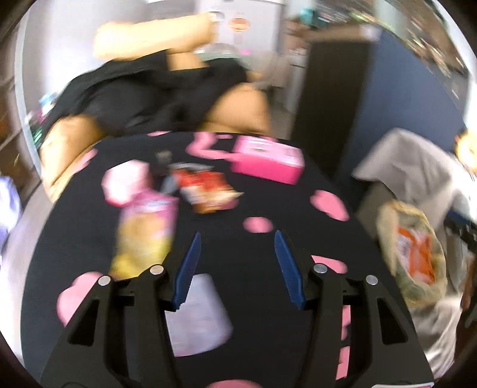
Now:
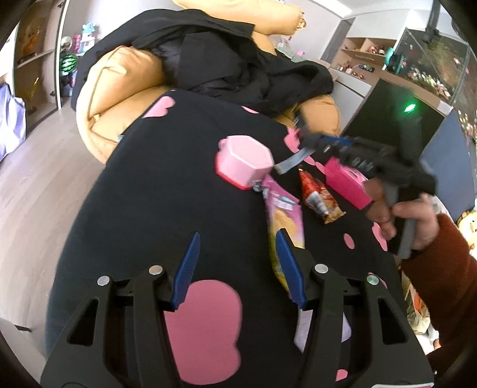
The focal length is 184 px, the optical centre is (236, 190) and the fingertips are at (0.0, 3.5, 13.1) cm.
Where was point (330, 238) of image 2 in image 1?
[232, 226]
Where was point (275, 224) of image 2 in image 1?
[134, 228]
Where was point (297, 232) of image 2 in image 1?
[164, 228]
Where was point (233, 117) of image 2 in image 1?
[134, 147]
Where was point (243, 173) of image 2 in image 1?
[122, 193]
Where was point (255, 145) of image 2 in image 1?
[133, 165]
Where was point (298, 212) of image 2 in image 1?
[173, 209]
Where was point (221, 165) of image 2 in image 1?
[110, 192]
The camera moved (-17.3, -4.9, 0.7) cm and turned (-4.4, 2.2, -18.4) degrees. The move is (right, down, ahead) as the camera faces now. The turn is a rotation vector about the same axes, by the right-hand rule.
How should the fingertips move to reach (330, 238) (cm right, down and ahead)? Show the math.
In image 1: (232, 226)
Lens distortion: too large to triangulate
Depth by eye: about 22.9 cm
Right of the camera: about 13.3 cm
Down from the camera: about 6.8 cm
From the fingertips = (right, down, depth) - fingertips = (13.3, 6.8, 22.9) - (0.0, 3.5, 13.1) = (13.3, 3.3, 9.8) cm
Is that point where the fingertips would close? no
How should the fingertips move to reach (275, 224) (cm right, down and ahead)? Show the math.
In image 1: (134, 228)
Lens distortion: too large to triangulate
Depth by eye: about 17.7 cm
Right of the camera: about 3.9 cm
Down from the camera: about 3.3 cm
From the fingertips = (right, down, depth) - fingertips = (3.9, 3.3, 17.7) - (0.0, 3.5, 13.1) = (3.9, -0.2, 4.6) cm
Is that point where the fingertips would close? no
